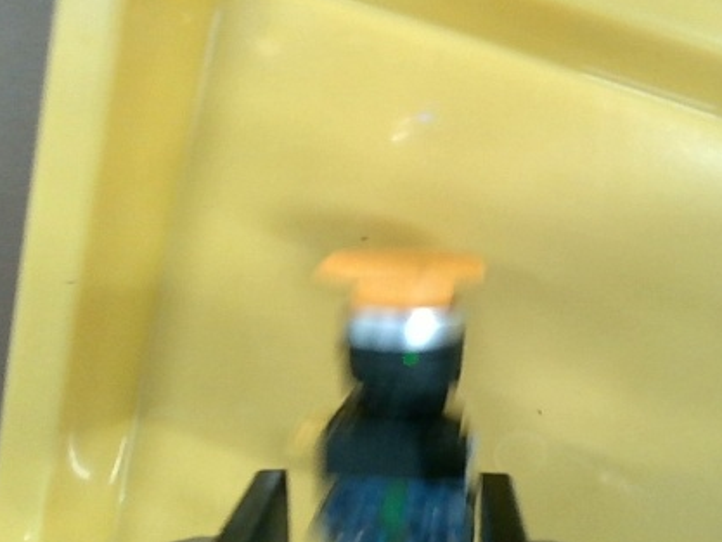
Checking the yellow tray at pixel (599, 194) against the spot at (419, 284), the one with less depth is the spot at (419, 284).
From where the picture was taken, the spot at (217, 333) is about 7.8 inches away.
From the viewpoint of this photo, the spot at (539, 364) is 7.5 inches away.
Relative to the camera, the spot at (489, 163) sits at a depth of 7.0 inches.
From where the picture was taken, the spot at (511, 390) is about 7.7 inches away.
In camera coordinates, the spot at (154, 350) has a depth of 8.0 inches.
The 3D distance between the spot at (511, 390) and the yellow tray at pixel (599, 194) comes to 2.5 inches.
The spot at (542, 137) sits 6.9 inches from the camera.
